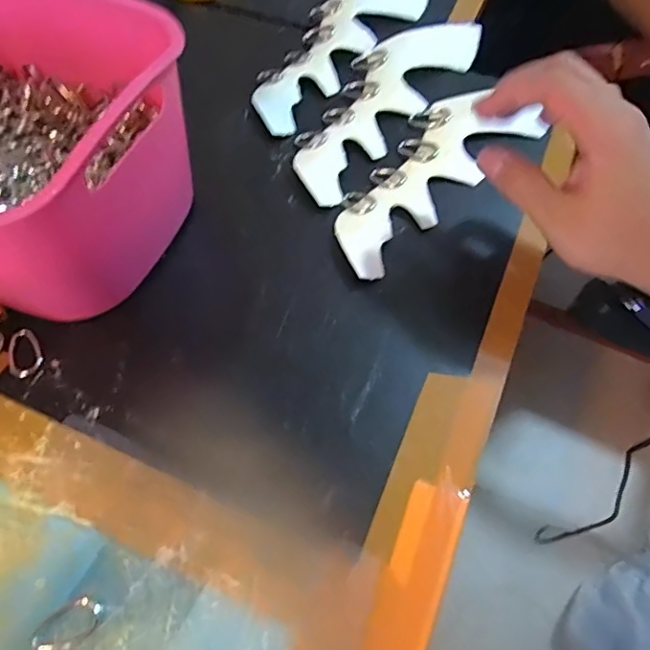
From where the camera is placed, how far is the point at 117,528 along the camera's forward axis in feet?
0.958

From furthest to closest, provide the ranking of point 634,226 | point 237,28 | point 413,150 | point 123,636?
point 237,28 → point 413,150 → point 634,226 → point 123,636

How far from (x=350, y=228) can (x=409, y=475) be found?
18.0cm

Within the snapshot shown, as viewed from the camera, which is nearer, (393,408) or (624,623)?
(393,408)

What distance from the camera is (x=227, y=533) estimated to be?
29.2 cm

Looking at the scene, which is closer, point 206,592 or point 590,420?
point 206,592

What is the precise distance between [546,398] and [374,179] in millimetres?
854

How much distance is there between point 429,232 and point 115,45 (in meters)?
0.255

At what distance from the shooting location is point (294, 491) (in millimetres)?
303

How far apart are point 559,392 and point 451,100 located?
2.654 feet

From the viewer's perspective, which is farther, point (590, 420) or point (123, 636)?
point (590, 420)

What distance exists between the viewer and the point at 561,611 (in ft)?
2.979

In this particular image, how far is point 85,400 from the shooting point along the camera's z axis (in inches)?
13.10

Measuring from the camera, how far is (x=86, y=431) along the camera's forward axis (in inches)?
12.72

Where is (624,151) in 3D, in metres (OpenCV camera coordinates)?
(0.163, -0.094, 0.294)

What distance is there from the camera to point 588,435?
110.1 cm

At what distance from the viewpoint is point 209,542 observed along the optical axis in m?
0.289

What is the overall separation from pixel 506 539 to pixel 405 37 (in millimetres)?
847

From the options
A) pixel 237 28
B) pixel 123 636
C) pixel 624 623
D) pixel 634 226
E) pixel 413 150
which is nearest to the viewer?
pixel 123 636

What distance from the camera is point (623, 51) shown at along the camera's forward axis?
62.1cm

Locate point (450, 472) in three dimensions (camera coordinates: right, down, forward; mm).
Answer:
(72, 85, 306)

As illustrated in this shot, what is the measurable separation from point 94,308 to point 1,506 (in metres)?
0.125

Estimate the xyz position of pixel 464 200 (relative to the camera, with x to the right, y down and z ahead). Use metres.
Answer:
(0.107, -0.095, 0.411)
